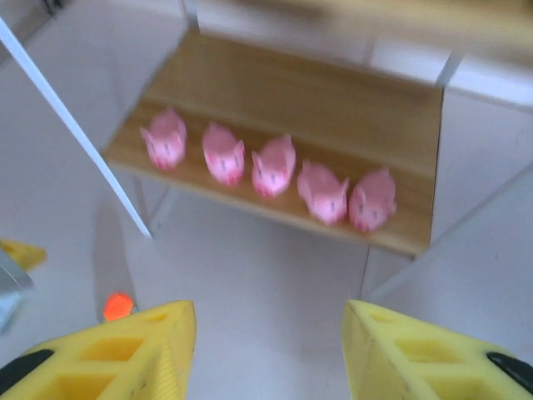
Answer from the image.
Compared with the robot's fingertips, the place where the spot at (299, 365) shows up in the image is lower.
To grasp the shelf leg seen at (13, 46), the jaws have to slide left.
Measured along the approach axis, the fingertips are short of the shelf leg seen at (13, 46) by 13 centimeters.
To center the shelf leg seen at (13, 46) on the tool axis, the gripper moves 15 centimeters to the left and 7 centimeters up.
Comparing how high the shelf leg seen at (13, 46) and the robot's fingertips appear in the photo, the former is higher.
